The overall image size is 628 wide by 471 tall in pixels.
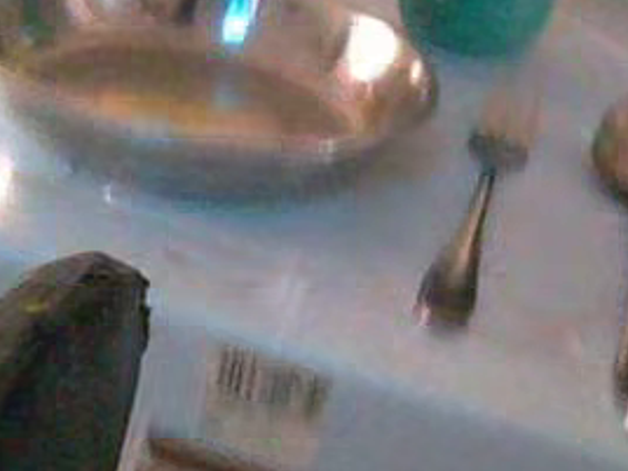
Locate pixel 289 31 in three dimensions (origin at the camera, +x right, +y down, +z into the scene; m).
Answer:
(-0.009, -0.081, 0.380)

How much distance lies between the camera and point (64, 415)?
0.257ft

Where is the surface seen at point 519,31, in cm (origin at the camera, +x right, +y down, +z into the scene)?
(9.7, -9.5, 44.1)

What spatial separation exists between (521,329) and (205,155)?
100 mm

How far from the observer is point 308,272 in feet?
0.870

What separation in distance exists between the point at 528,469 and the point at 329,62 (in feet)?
0.640

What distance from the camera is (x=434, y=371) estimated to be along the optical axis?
239mm

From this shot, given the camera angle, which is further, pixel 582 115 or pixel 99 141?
pixel 582 115

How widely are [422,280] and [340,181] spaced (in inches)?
1.66

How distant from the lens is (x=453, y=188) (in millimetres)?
327

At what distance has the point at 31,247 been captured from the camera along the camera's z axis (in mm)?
248

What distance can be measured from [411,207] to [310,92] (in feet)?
0.257

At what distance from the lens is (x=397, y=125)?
0.952 feet

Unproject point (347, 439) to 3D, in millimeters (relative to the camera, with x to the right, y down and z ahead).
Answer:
(9, 51, 237)

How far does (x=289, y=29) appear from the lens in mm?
380

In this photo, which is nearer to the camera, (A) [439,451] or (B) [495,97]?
(A) [439,451]

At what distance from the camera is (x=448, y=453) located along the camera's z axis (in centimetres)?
23.3

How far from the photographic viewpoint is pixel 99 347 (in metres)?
0.087

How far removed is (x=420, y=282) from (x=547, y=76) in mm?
224

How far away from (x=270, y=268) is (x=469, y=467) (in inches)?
2.99

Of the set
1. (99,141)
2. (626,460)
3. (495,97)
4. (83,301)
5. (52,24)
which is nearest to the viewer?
(83,301)

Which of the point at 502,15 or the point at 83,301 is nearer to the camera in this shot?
the point at 83,301

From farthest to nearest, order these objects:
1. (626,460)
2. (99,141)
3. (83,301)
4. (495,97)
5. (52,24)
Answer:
(495,97), (52,24), (99,141), (626,460), (83,301)
